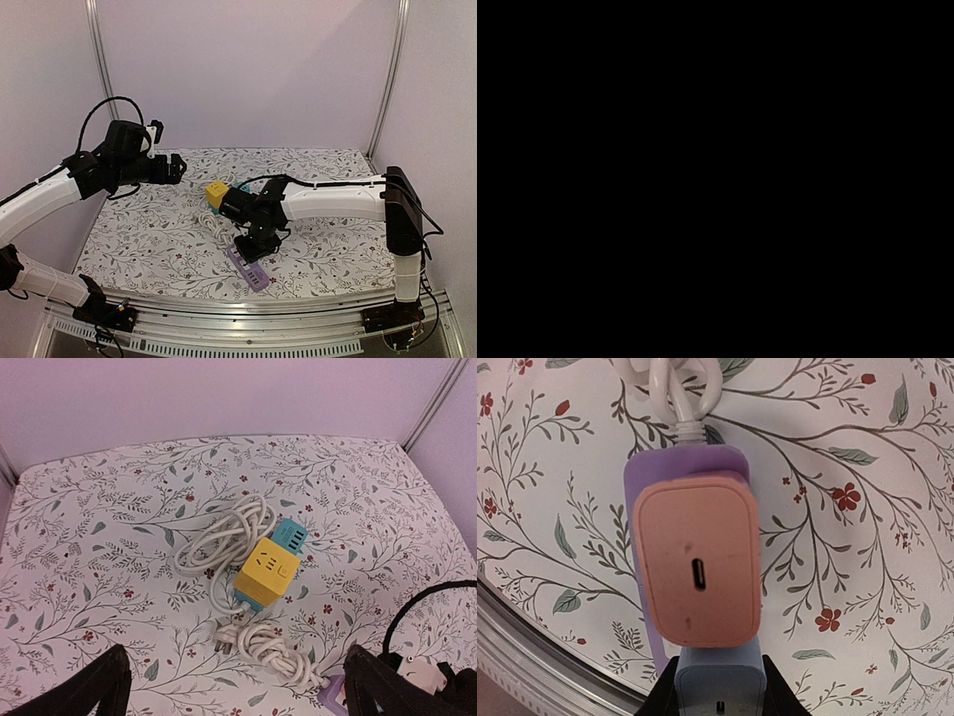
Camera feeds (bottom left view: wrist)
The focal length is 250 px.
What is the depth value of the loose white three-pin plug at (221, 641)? Around 333 millimetres
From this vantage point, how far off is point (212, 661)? Around 318 millimetres
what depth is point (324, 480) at Around 537 millimetres
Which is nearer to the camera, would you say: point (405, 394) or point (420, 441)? Point (405, 394)
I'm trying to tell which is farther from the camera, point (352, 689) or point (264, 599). Point (264, 599)
